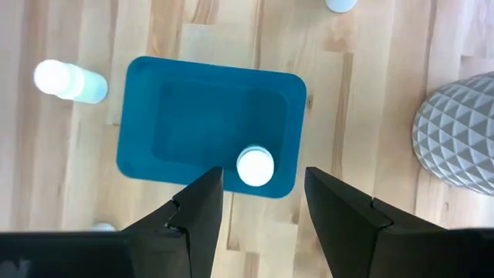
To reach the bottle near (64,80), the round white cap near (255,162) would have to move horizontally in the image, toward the left.
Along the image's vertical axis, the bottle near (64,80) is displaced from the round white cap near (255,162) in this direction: up.
